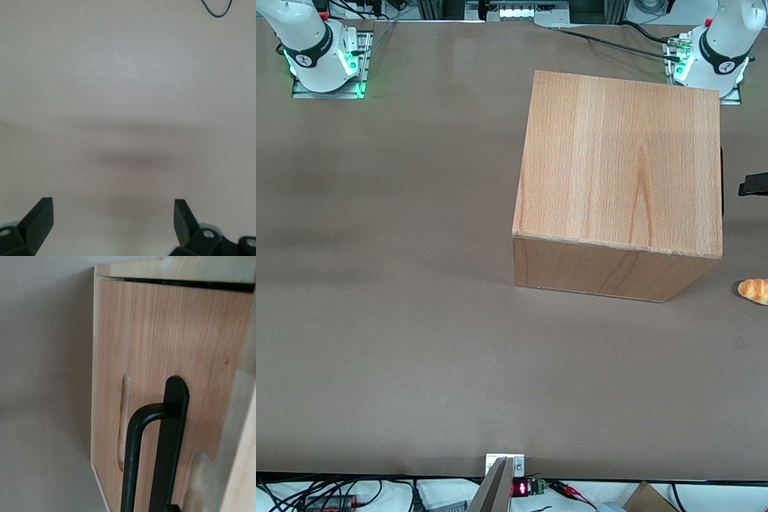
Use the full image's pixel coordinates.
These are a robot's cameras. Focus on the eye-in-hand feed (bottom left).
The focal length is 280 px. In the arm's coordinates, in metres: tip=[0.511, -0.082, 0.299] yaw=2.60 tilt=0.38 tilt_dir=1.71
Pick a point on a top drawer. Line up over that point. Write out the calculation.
Top drawer: pixel (207, 359)
Spot straight below the gripper: (43, 357)
Gap right in the picture ≈ 0.079 m
Gap up in the picture ≈ 0.073 m
Picture right, in the arm's axes = (cos(yaw), sin(yaw)) = (cos(2.60), sin(2.60)) = (-0.857, 0.516)
Picture up, in the arm's axes = (-sin(yaw), cos(yaw)) = (-0.516, -0.857)
Move = gap right × picture right + gap up × picture up = 0.079 × (-0.857, 0.516) + 0.073 × (-0.516, -0.857) = (-0.105, -0.022) m
Target = tip + move = (0.511, -0.082) + (-0.105, -0.022) = (0.406, -0.104) m
Length of the move = √((-0.105)² + (-0.022)²) = 0.107 m
Lined up before moving (within 0.02 m)? 0.107 ≥ 0.02, so no
